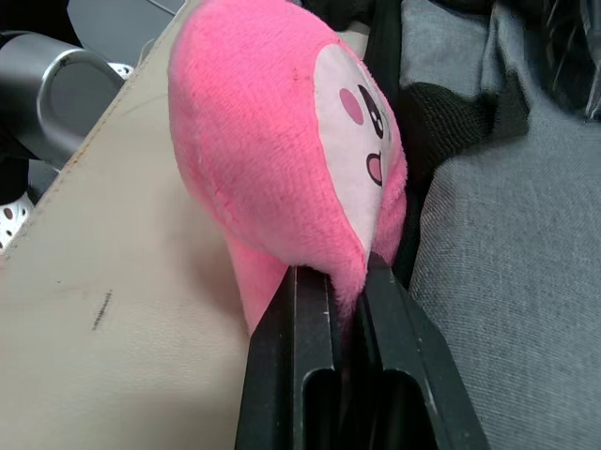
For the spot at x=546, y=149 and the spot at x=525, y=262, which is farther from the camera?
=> spot at x=546, y=149
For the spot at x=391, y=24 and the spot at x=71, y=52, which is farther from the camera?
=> spot at x=71, y=52
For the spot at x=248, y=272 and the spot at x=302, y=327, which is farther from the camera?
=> spot at x=248, y=272
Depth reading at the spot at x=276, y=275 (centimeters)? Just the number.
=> 8.4
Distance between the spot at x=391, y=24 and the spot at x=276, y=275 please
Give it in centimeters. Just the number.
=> 16.7
